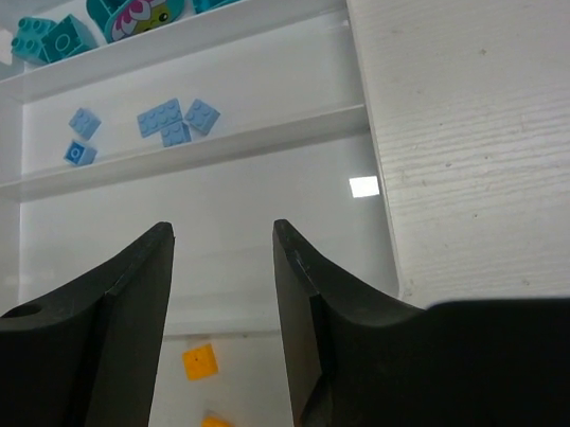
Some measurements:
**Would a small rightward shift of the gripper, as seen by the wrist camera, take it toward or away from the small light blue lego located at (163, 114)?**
Away from

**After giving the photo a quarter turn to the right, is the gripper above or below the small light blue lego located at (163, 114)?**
Below

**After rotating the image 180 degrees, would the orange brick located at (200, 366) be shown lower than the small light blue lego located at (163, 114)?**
No

